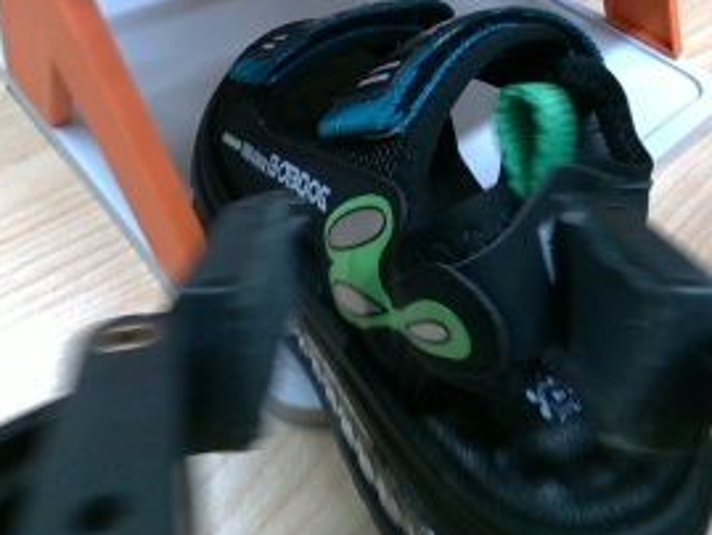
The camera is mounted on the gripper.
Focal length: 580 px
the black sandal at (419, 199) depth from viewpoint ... 10.1 cm
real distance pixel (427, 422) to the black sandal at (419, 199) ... 3.9 cm
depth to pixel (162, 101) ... 21.7 cm
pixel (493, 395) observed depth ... 9.7 cm
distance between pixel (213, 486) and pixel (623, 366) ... 10.7 cm
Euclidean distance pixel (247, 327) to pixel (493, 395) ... 4.5 cm
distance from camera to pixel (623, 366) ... 7.6 cm
